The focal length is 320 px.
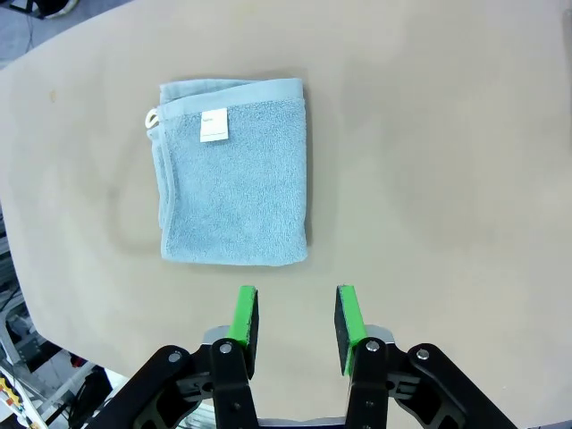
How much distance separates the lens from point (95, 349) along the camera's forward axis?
1.675 ft

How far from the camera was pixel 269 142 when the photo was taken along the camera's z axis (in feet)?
1.02

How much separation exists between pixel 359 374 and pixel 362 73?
0.27 m

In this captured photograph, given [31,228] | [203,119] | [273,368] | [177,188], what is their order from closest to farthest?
[203,119], [177,188], [273,368], [31,228]

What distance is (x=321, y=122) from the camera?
0.30m

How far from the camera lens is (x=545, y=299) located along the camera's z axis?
0.28 meters

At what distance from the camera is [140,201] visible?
1.256 ft

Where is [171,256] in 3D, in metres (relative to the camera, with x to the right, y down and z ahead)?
(-0.128, 0.040, 0.339)

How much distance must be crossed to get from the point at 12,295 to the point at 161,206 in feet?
5.06

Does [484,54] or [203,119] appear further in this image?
[203,119]

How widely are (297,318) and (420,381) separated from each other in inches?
11.38

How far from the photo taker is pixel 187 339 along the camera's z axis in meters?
0.43

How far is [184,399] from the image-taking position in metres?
0.09

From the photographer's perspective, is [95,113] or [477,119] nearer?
[477,119]

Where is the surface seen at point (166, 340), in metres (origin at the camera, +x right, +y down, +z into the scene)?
(-0.182, 0.181, 0.441)

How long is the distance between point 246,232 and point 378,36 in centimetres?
23.9

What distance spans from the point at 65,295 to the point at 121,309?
15.8 cm

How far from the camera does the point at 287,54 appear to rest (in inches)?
11.50

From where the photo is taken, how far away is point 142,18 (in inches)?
12.46

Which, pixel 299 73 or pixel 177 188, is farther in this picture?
pixel 177 188

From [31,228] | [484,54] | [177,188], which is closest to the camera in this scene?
[484,54]

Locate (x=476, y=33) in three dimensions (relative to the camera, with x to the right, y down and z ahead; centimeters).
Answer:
(18.4, -18.2, 23.7)

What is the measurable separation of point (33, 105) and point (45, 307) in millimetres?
411
